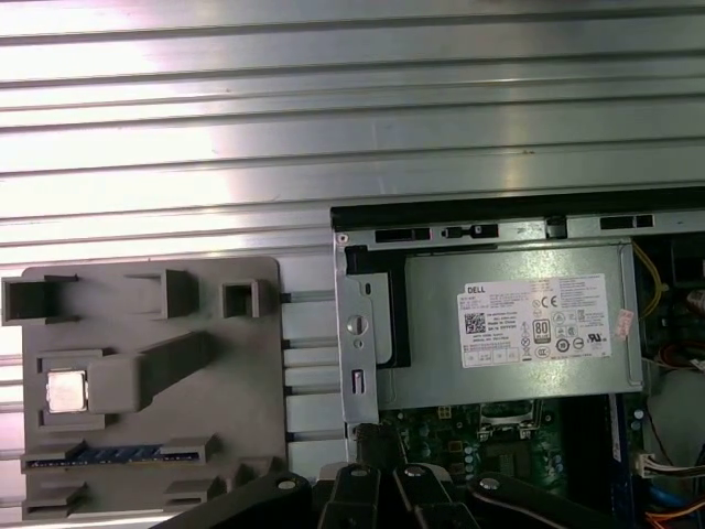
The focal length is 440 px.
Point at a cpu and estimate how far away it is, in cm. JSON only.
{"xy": [66, 390], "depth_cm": 35.1}
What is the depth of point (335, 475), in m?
0.110
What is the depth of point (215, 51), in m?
0.384
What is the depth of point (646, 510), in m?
0.336
